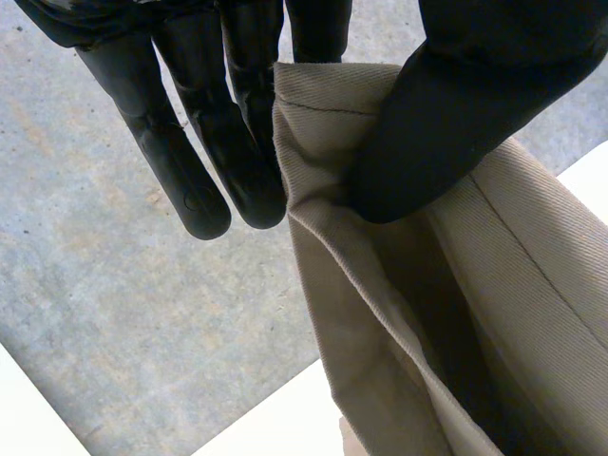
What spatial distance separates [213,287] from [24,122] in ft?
1.316

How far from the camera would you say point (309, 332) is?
2.287 feet

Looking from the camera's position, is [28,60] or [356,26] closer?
[28,60]

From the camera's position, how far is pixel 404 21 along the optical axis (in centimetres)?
73.2

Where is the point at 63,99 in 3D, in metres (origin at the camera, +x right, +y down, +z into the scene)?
(-0.393, -0.215, 0.600)

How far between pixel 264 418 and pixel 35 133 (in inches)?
23.50

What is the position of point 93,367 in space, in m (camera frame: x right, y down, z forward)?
(-0.352, 0.227, 0.616)

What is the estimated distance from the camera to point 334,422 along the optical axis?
533 millimetres

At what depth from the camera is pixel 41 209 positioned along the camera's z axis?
23.47 inches

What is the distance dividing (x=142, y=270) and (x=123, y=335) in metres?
0.114

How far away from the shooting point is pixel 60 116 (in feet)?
1.969

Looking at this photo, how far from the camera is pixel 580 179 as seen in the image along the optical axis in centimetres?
75.1

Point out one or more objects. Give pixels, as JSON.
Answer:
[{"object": "tan cloth", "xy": [494, 314]}]

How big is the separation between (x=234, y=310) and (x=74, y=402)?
297mm

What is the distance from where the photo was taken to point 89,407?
0.616 m

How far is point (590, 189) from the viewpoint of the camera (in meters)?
0.699
